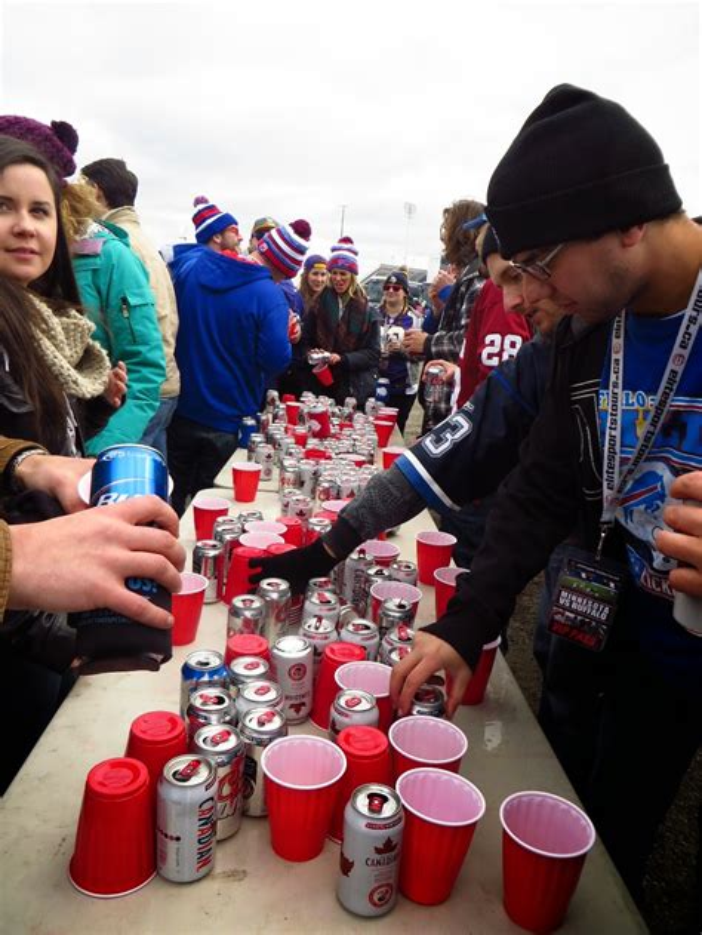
What distance separates the red plastic cup at 114,830 from the camera in inches? Format: JSON
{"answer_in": 27.1}

Q: distance between the spot at pixel 665,427 and the red plastic cup at 114,830 in inches? Format: JSON
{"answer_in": 27.0}

Guess how far the spot at pixel 43,633 is from the lens. In inches, please. Format: JSON
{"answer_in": 39.4}

Does the spot at pixel 79,591 appear deeper in the image than the spot at pixel 665,197? Format: JSON
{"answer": false}

Please report the distance between the lens and the spot at pixel 665,427. In inches, please. Format: JSON
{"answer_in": 34.8}

